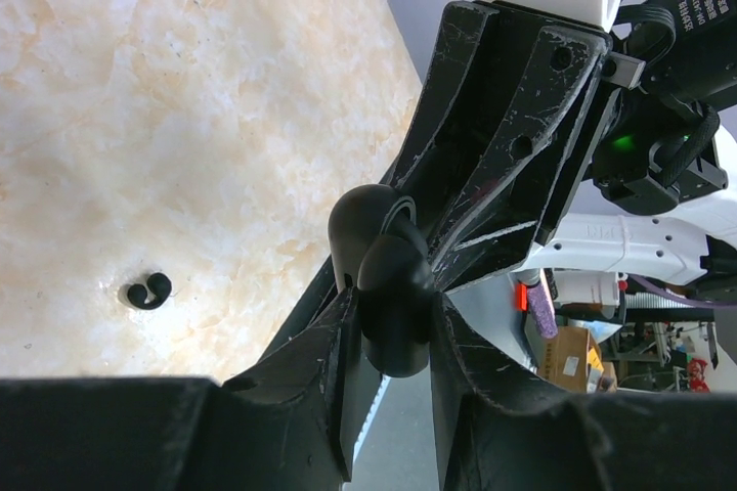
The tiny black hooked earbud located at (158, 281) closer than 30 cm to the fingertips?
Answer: yes
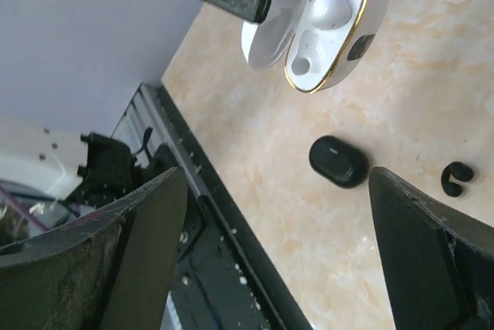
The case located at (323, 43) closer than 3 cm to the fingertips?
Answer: no
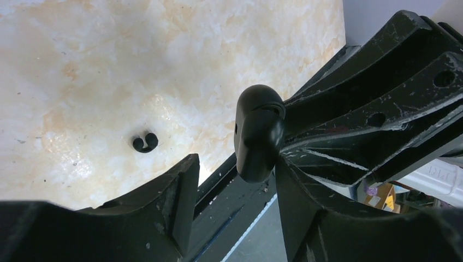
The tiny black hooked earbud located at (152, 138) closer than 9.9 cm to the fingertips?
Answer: no
